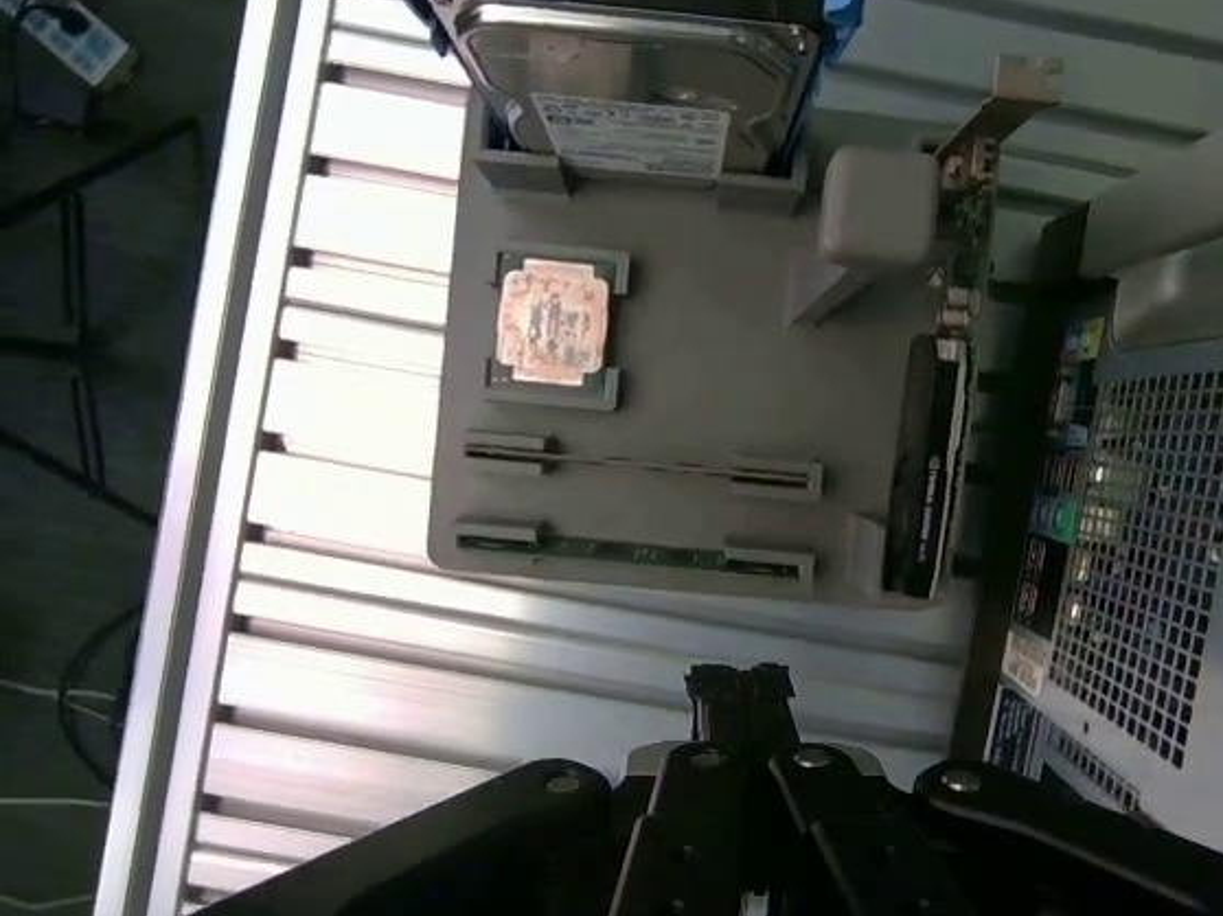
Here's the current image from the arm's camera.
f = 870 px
Range to the hard drive at (621, 53) in mm? -> 229 millimeters
How wide is the processor chip at (553, 314), so I know how far to open the claw in mm? -> 43 millimeters
Depth of the processor chip at (553, 314) from the viewer in mm? -> 346 millimeters
